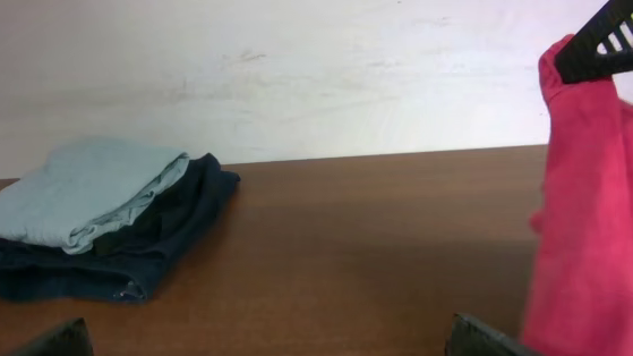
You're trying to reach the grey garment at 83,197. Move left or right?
left
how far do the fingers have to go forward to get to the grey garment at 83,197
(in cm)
30.1
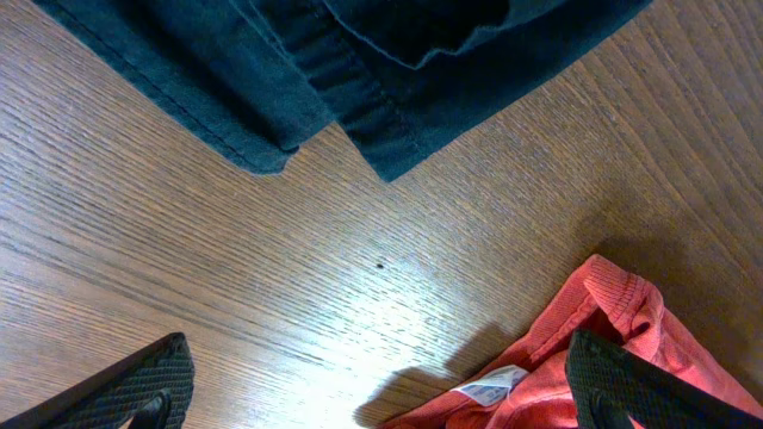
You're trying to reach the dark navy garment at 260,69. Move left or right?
left
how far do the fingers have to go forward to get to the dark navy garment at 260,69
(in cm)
2.5
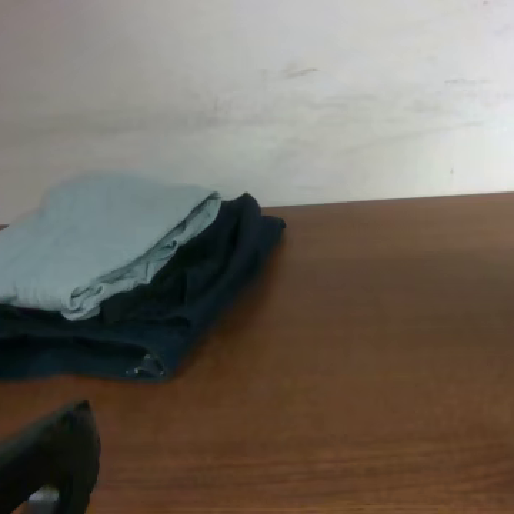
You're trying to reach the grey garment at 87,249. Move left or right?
left
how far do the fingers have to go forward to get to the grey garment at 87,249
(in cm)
30.1
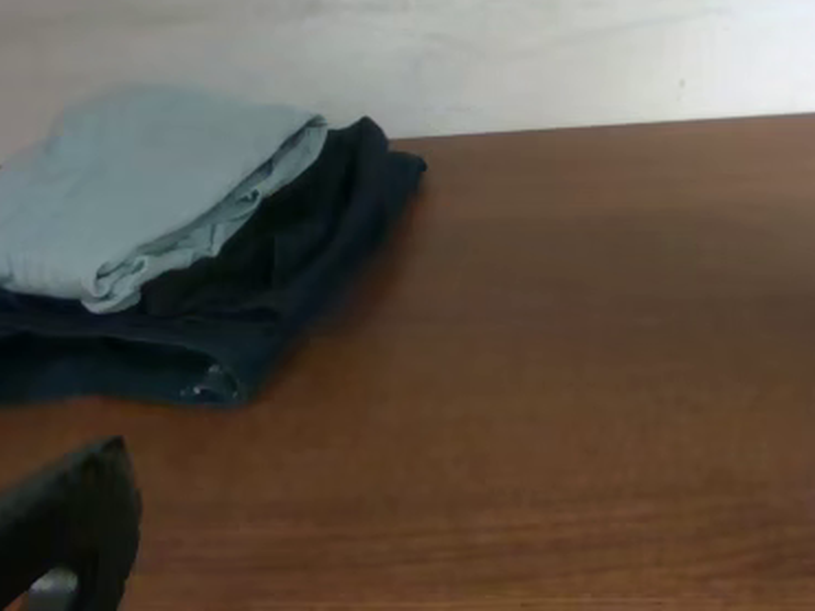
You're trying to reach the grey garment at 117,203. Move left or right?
left
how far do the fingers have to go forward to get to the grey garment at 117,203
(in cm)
30.2
